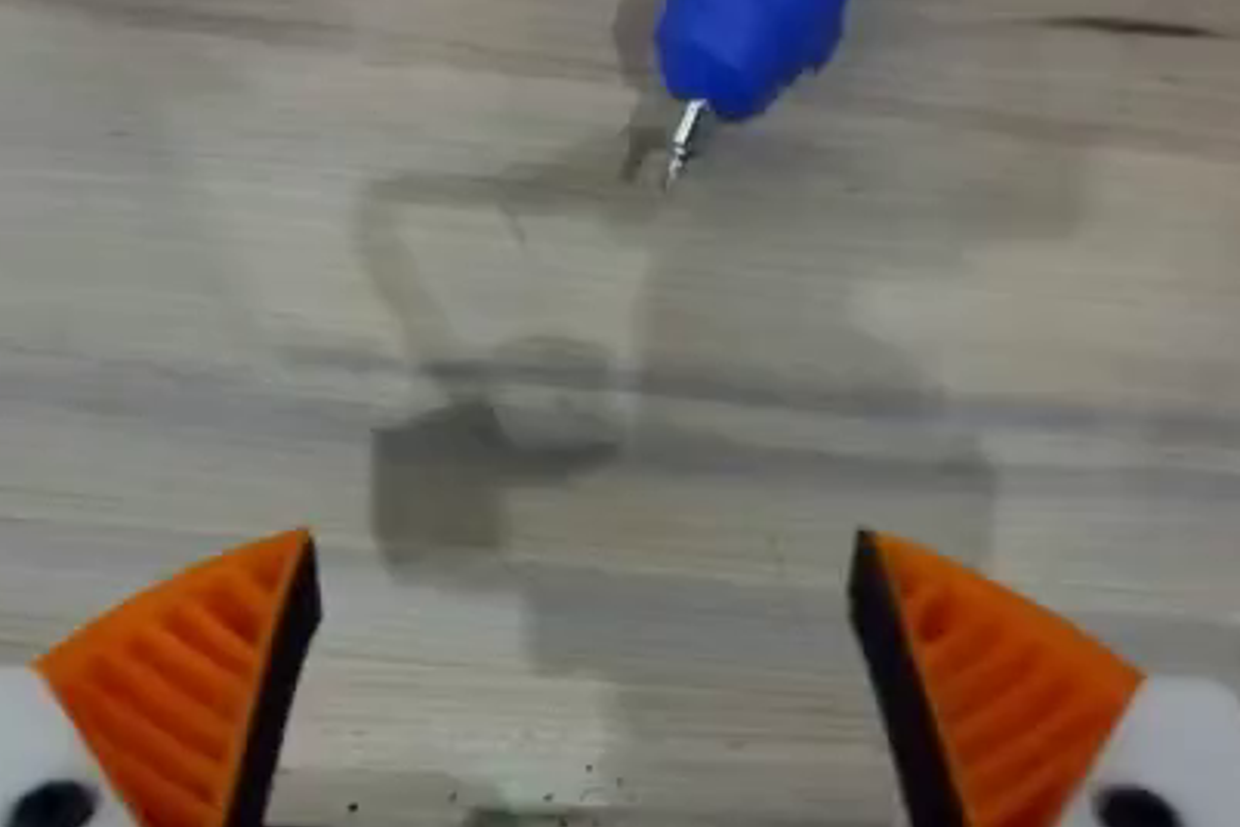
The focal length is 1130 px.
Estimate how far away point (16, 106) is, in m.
0.319
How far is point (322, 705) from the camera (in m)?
0.371
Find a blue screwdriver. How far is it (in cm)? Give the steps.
Location: (748, 23)
Edge pixels: (658, 70), (818, 70)
Apparent size = 818 - 658 = 160 px
Physical size: about 4.3 cm
Distance from the camera = focal length * physical size / apparent size = 1130 * 4.3 / 160 = 30.4 cm
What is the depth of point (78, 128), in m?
0.321
